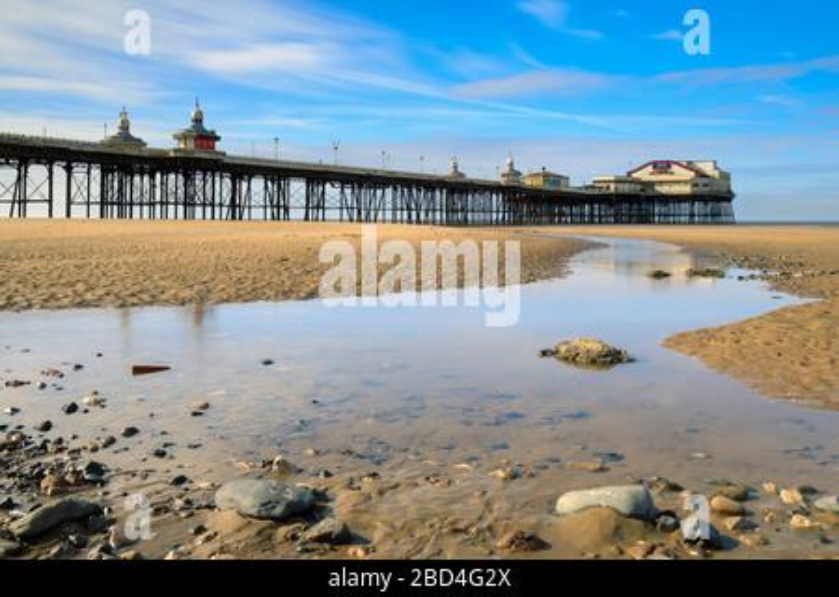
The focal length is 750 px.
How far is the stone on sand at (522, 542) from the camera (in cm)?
403.9
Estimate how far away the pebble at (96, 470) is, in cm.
506.8
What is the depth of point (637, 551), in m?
3.963
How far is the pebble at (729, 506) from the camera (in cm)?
448.8
